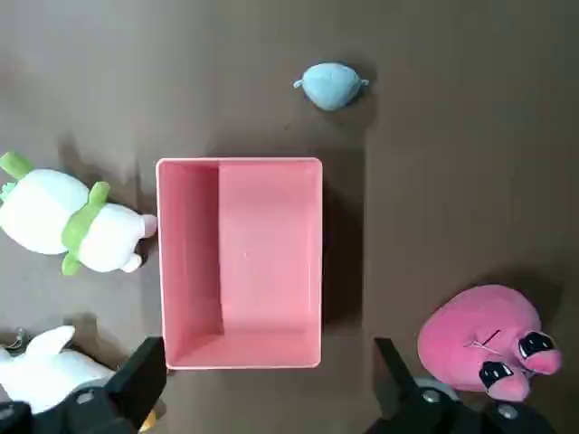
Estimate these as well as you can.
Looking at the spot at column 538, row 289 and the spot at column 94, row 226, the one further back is the spot at column 538, row 289.
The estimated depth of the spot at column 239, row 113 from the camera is 59.9 centimetres.
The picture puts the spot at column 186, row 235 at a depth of 58.6 centimetres.
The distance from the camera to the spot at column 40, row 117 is 59.5 centimetres.
